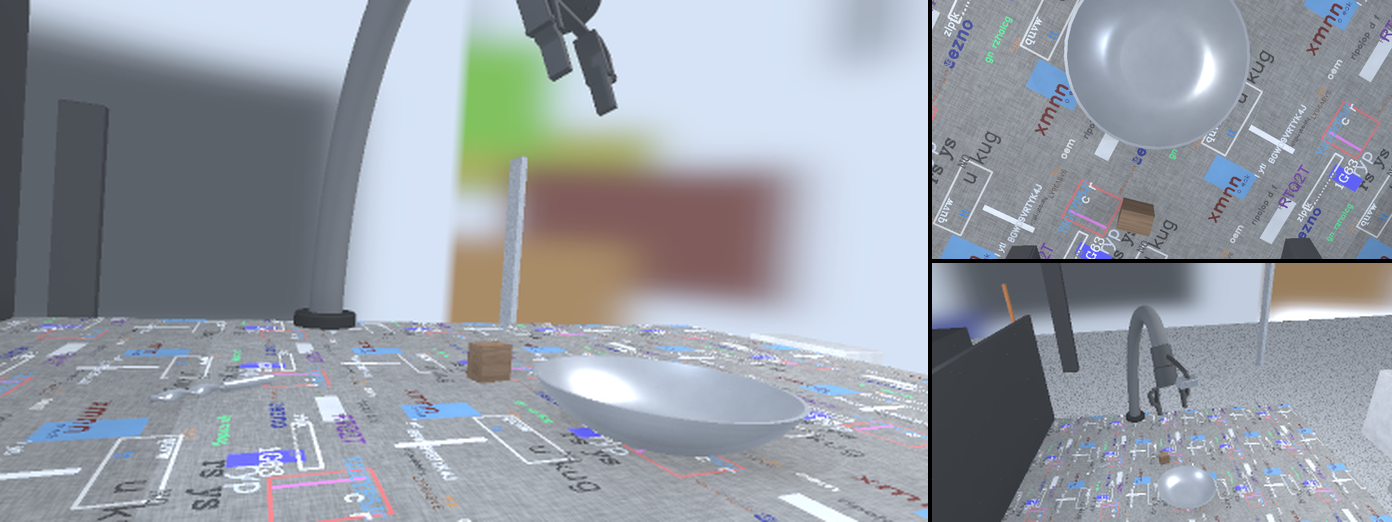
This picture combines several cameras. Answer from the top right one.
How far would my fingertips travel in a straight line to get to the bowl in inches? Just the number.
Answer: 10.7
